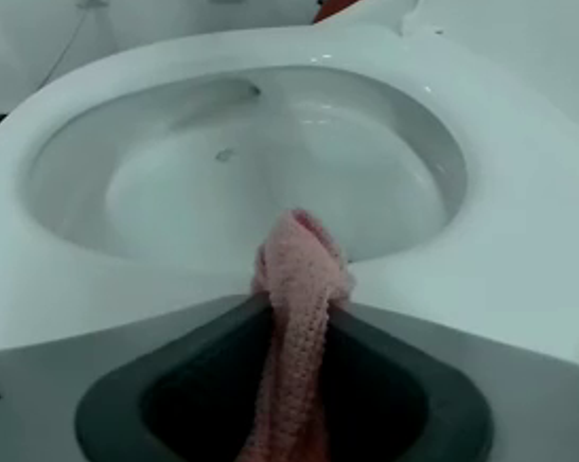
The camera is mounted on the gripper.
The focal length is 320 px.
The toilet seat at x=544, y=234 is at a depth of 5.8 inches.
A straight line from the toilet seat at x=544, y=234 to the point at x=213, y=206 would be 11.9 inches long.
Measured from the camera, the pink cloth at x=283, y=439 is 4.1 inches away.
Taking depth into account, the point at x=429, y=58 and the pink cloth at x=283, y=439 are 12.6 inches apart.
